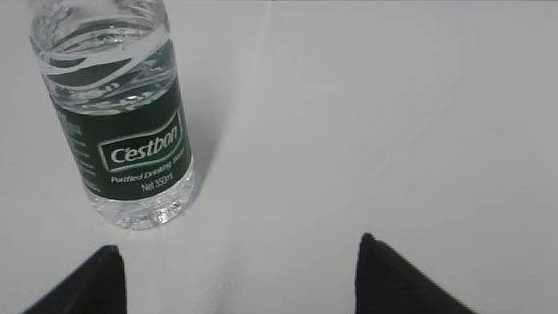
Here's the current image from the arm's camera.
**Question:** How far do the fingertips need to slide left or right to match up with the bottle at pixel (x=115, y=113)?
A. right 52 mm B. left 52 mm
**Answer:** B. left 52 mm

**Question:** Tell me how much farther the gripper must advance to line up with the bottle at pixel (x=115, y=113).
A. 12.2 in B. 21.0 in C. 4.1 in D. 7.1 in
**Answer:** C. 4.1 in

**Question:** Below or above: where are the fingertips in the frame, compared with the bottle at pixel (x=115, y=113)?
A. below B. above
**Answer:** A. below

